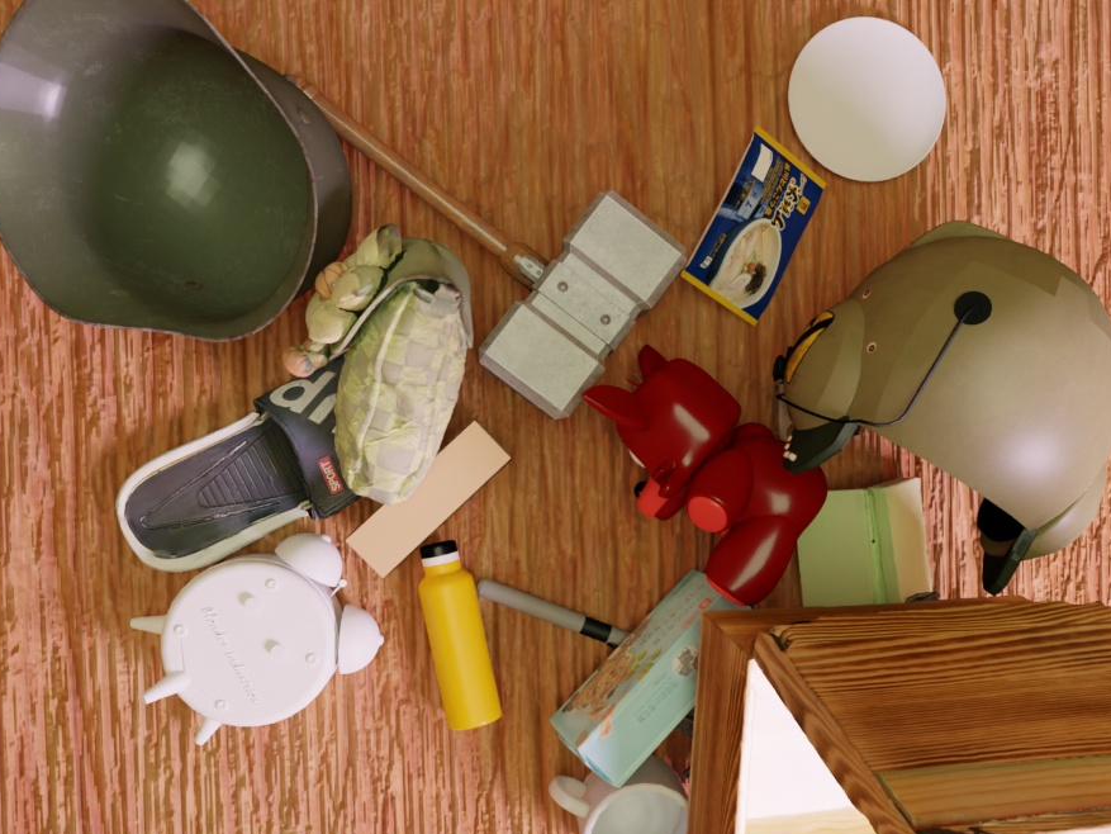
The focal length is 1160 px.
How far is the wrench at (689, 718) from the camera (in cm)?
93.7
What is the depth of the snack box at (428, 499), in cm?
88.4
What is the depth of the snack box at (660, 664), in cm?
90.6
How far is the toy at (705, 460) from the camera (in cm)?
88.7
